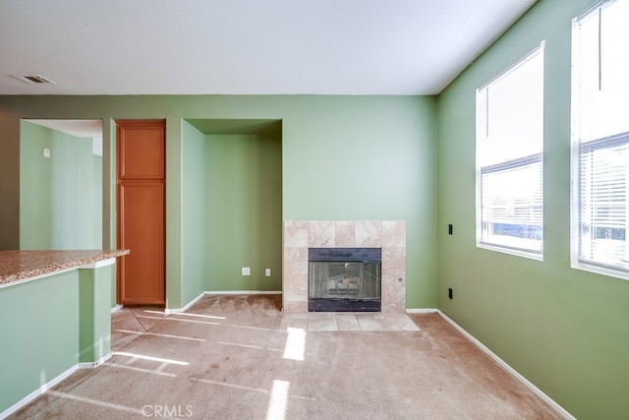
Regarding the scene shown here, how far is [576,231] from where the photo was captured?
160cm

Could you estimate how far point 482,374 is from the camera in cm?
207

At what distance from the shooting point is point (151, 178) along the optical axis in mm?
3439

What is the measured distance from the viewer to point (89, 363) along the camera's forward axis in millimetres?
2135

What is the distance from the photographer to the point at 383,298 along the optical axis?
337 centimetres

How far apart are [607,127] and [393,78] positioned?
1.92 m

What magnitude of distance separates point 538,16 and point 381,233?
233 cm

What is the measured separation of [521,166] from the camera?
2.06 metres

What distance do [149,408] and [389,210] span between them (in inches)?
114

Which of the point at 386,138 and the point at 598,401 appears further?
the point at 386,138

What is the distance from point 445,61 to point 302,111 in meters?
1.62

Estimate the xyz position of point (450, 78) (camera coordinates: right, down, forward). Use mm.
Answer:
(1479, -1431, 2939)

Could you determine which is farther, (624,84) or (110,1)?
(110,1)

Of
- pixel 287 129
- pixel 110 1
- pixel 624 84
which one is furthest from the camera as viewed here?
pixel 287 129

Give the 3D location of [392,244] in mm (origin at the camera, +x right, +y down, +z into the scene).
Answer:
(977, 430, 3381)

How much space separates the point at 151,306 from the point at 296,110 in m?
3.15

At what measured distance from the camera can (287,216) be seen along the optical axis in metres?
3.39

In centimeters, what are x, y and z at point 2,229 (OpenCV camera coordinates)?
(-382, 24, 331)

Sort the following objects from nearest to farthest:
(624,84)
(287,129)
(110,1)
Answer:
1. (624,84)
2. (110,1)
3. (287,129)

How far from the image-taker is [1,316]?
5.27 ft

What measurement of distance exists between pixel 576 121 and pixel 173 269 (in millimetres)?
3926

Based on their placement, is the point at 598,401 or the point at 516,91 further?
the point at 516,91

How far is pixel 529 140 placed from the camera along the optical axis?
197 centimetres
